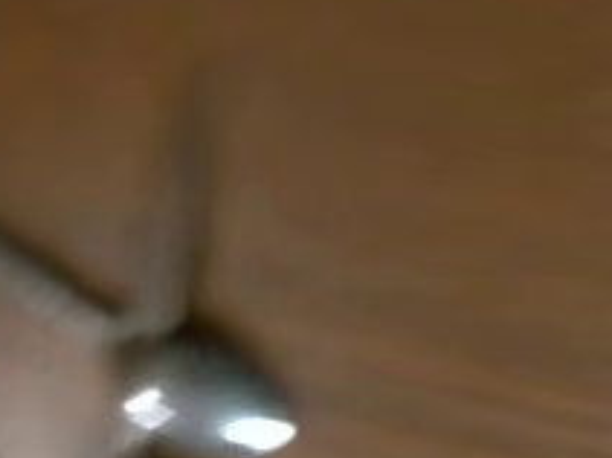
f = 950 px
Input: What is the depth value of point (178, 221)?
Output: ~0.228 m
Input: What is the depth value of point (451, 94)?
Output: ~0.204 m
Input: Estimate the camera's range to point (163, 120).
Output: ~0.224 m
Input: Along the viewing direction, how far away is point (143, 44)?
Output: ~0.221 m
